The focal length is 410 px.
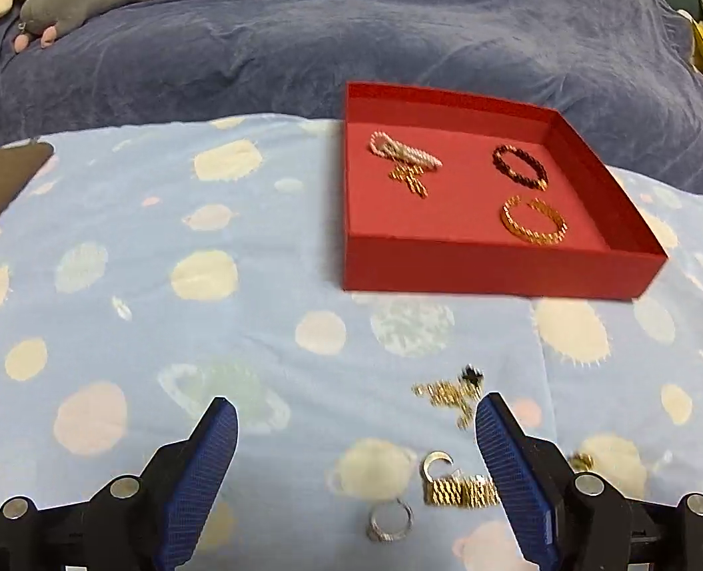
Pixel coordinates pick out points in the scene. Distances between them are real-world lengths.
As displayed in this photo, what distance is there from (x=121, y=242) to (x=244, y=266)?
102 millimetres

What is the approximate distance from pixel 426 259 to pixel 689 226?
400 mm

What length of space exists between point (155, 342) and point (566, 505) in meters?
0.222

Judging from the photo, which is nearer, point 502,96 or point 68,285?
point 68,285

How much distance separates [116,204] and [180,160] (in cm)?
7.5

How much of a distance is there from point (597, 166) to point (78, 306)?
44.4 cm

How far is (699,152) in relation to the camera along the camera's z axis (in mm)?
784

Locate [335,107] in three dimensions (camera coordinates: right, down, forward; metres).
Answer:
(-0.033, -0.359, 0.780)

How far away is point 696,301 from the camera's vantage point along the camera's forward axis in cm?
28.7

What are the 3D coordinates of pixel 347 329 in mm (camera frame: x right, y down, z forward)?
(-2, 26, 242)

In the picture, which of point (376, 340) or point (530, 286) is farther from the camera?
point (530, 286)

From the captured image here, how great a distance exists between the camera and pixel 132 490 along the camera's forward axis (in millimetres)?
69

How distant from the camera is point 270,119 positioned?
1.321 feet

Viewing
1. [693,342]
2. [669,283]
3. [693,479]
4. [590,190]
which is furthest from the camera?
[590,190]

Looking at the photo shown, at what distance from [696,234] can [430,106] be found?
1.173ft

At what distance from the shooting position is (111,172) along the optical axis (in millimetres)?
331

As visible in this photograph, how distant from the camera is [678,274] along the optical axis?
310 mm

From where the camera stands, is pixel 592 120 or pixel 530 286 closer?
pixel 530 286

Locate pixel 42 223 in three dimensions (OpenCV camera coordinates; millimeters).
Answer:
(-268, -56, 282)

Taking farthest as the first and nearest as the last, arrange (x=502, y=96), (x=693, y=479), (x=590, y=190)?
(x=502, y=96) > (x=590, y=190) > (x=693, y=479)

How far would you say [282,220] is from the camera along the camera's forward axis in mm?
301

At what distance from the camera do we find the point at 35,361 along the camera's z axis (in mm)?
201

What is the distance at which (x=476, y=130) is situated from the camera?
421mm
